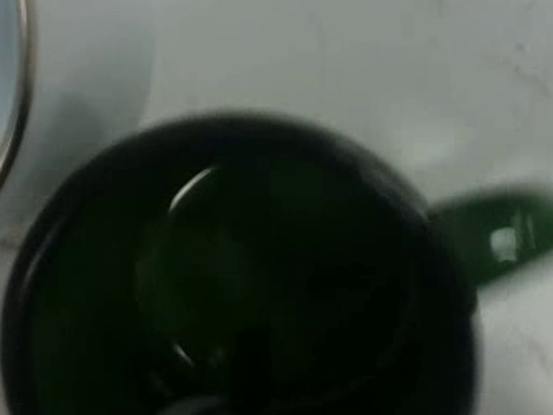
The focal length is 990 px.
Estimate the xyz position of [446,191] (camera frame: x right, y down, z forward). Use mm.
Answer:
(46, -4, 266)

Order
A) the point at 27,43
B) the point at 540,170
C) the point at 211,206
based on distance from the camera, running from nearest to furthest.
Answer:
the point at 27,43
the point at 211,206
the point at 540,170

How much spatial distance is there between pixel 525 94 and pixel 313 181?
6.4cm

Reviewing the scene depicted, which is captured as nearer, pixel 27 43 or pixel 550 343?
pixel 27 43

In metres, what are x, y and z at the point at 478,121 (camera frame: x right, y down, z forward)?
(0.053, -0.023, 0.262)

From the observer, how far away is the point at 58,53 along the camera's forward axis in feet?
0.903

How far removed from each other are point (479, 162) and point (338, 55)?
47mm

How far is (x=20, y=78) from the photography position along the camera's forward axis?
172 mm

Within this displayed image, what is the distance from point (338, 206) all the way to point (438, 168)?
1.53 inches

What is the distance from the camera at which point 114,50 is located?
0.897 ft

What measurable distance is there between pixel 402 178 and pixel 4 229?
0.114m

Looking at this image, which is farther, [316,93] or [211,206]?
[316,93]

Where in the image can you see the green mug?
[241, 303]

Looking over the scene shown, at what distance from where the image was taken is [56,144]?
0.917 feet

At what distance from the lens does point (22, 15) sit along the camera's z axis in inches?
6.71

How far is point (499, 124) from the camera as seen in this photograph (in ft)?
0.859

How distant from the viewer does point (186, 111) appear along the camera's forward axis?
273 mm

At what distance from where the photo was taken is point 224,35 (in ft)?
0.880
